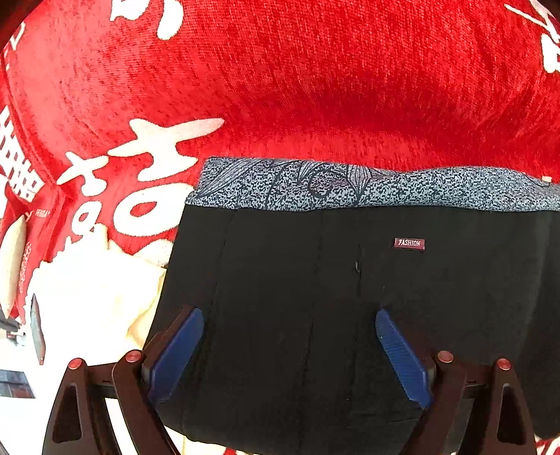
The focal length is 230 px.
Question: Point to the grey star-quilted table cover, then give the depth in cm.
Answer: No grey star-quilted table cover in view.

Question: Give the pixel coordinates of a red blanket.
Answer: [324, 81]

